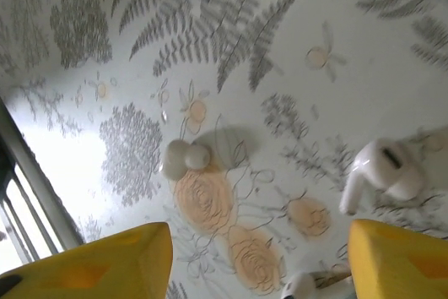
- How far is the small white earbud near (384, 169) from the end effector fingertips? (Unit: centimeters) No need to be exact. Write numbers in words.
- five centimetres
